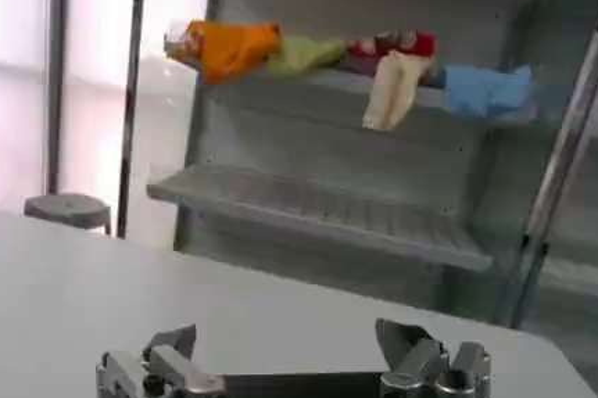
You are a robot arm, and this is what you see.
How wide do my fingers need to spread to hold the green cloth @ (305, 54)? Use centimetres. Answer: 8.1 centimetres.
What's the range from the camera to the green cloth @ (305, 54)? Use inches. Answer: 40.5 inches.
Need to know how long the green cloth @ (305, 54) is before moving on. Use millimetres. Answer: 166 millimetres.
